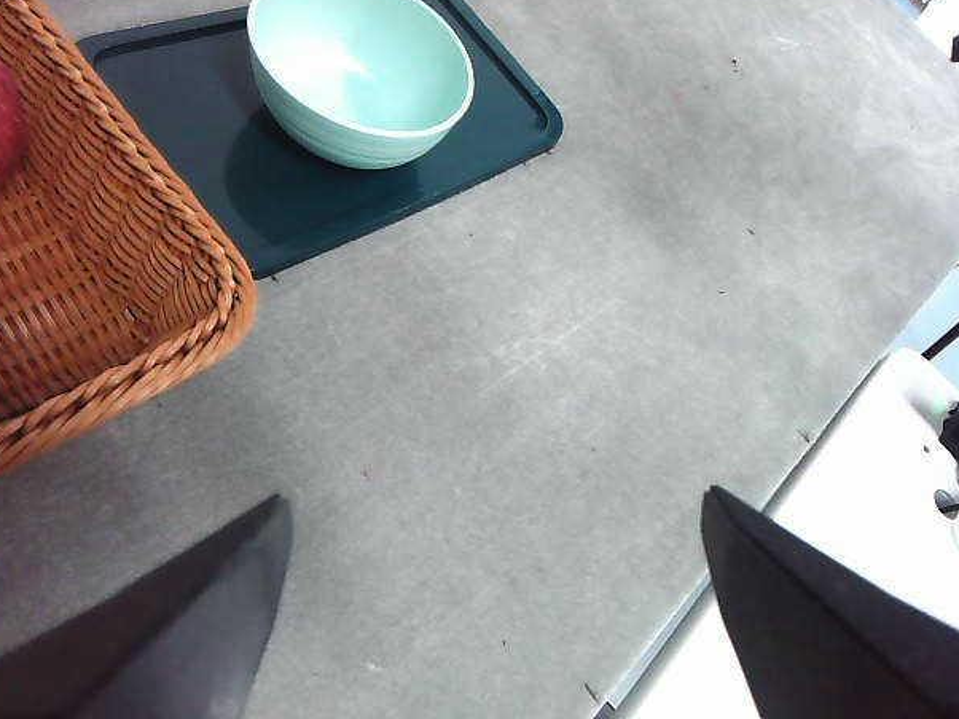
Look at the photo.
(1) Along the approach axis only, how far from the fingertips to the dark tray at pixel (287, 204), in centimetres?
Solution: Approx. 28.0 cm
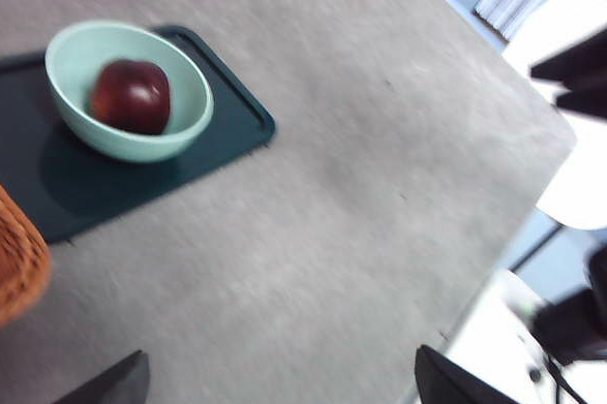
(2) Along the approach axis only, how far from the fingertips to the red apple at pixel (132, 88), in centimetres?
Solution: Approx. 27.0 cm
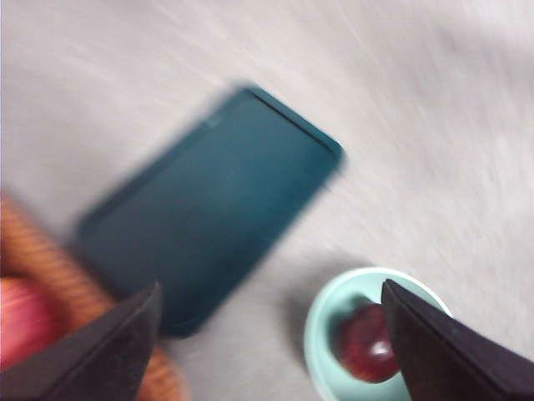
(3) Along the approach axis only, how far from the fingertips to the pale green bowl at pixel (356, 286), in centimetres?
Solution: Approx. 20.2 cm
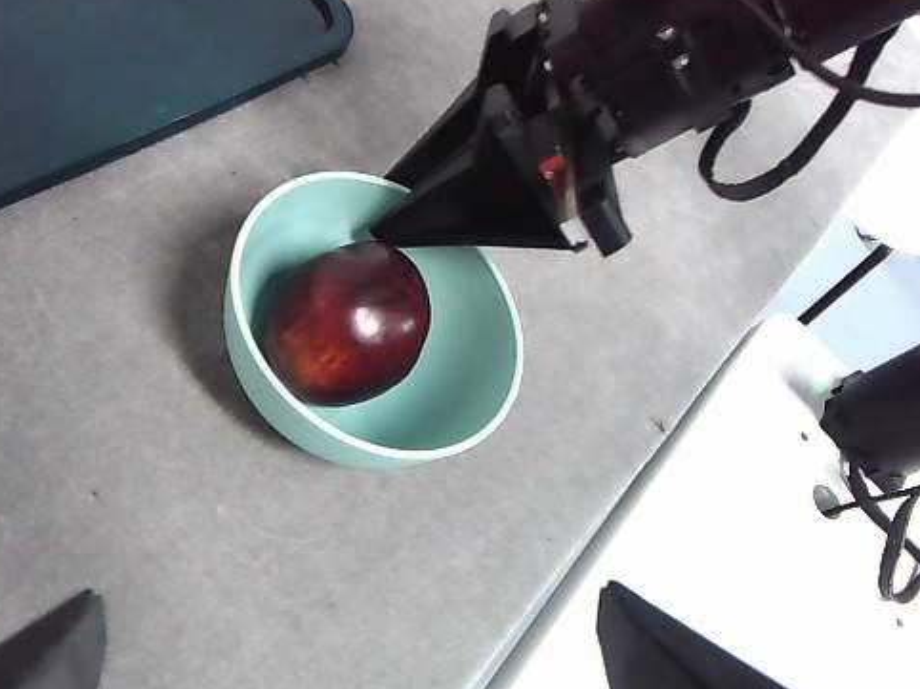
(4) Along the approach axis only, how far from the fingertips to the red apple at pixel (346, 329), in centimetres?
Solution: Approx. 19.7 cm
